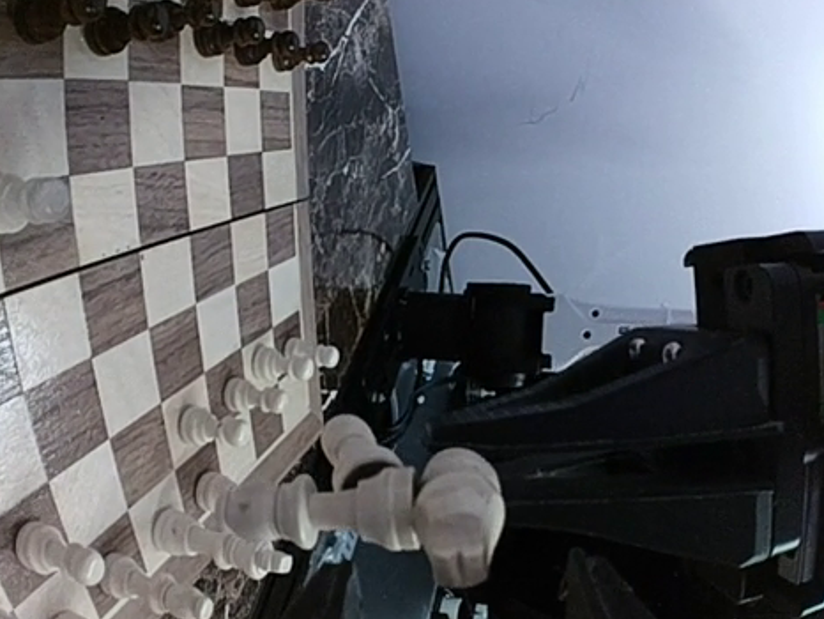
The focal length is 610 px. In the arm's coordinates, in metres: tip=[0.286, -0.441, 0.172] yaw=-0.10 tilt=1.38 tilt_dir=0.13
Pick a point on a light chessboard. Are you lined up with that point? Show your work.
Light chessboard: pixel (59, 343)
Where the gripper would land, going straight down: (464, 587)
Error right in the image ≈ 0.042 m (measured in the arm's xy plane; from this camera angle, the point appears left of the landing spot)
Error up in the image ≈ 0.020 m
Image right, in the arm's axes = (cos(yaw), sin(yaw)) = (cos(-0.10), sin(-0.10)) = (0.995, -0.100)
Image up, in the arm's axes = (-sin(yaw), cos(yaw)) = (0.100, 0.995)
Move = error right × image right + error up × image up = 0.042 × (0.995, -0.100) + 0.020 × (0.100, 0.995) = (0.044, 0.016) m
New position = tip + move = (0.286, -0.441) + (0.044, 0.016) = (0.330, -0.425) m
Length of the move = √(0.044² + 0.016²) = 0.047 m
Lined up (within 0.02 m)? 0.047 ≥ 0.02, so no
